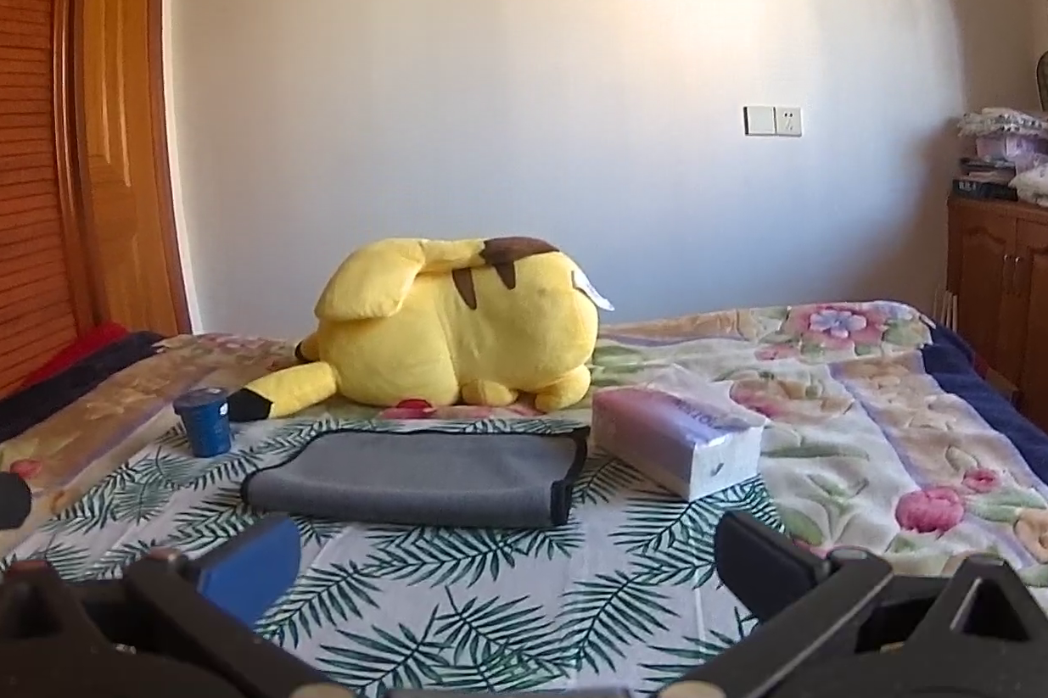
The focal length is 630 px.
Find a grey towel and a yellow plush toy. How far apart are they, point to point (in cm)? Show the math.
Grey towel: pixel (420, 477), depth ≈ 56.2 cm
Yellow plush toy: pixel (486, 323), depth ≈ 80.3 cm
Difference in the image plane ≈ 16.4 cm
Depth difference = 80.3 − 56.2 = 24.1 cm
Distance = √(difference in the image plane² + depth difference²) = √(16.4² + 24.1²) = 29.2 cm
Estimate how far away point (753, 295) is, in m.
1.738
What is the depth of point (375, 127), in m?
1.760
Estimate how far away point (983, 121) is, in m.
1.276
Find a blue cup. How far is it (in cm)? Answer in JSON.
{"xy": [203, 407], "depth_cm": 63.4}
